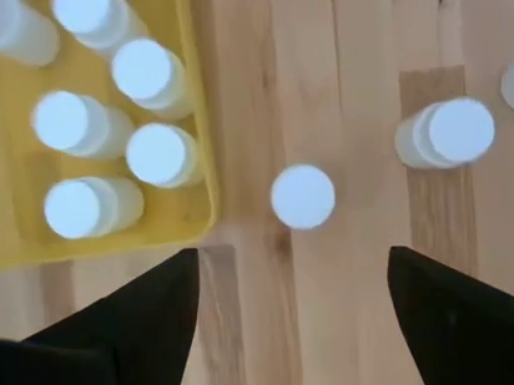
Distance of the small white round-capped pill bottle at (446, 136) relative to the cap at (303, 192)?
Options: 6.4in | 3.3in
3.3in
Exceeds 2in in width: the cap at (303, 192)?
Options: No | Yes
No
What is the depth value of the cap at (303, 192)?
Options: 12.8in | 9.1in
9.1in
